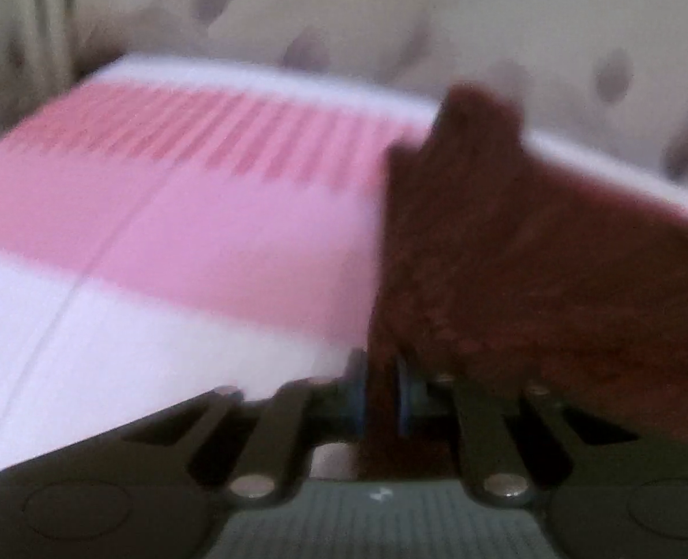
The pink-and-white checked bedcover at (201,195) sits 11.5 inches from the camera.
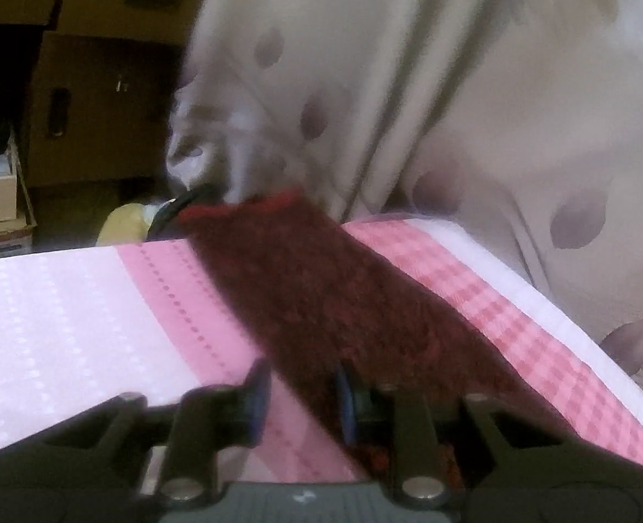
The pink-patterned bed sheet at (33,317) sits 6.0 inches from the camera.
